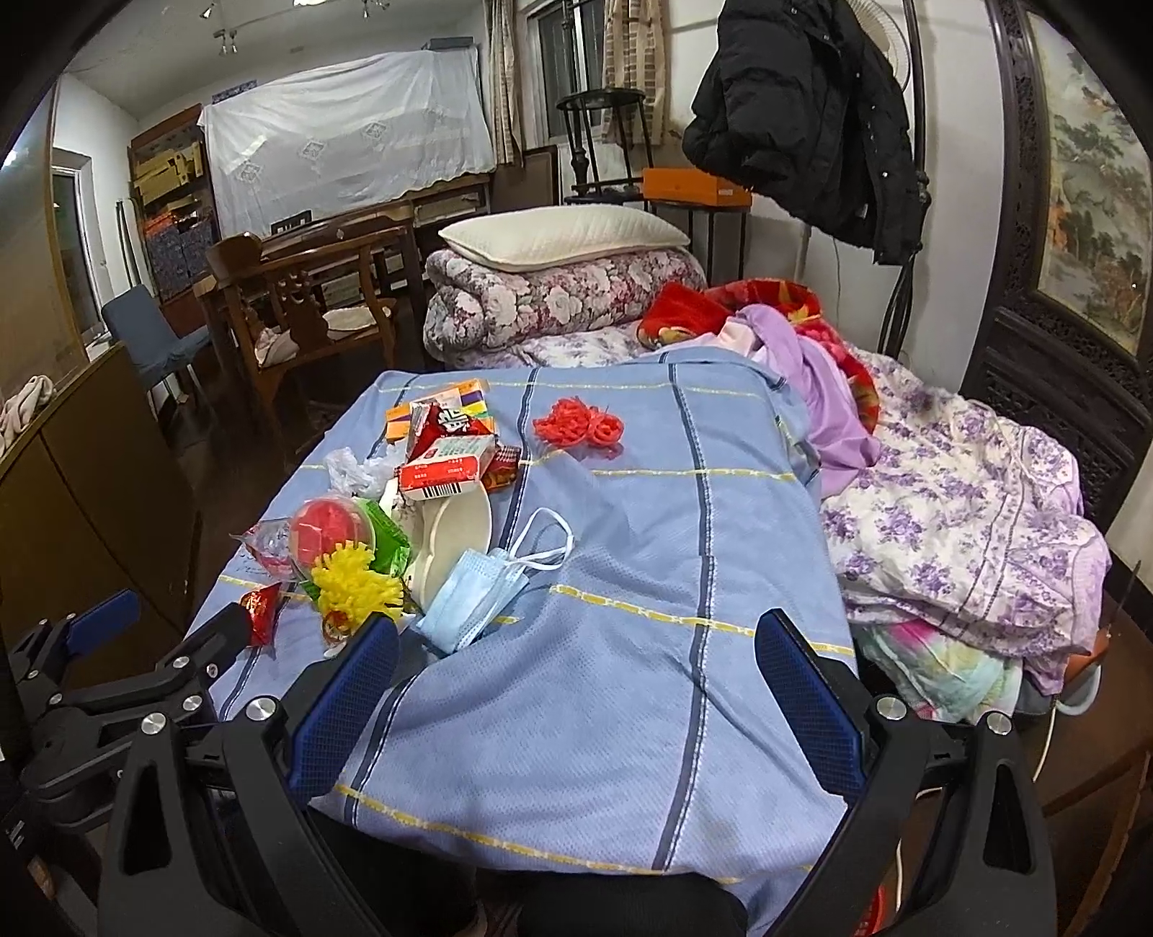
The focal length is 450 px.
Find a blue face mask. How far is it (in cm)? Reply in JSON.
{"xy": [473, 595], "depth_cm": 25.6}
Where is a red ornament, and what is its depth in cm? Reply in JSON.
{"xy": [581, 426], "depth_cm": 41.2}
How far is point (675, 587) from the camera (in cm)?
29.9
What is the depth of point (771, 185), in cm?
61.6
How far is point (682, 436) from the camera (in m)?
0.458
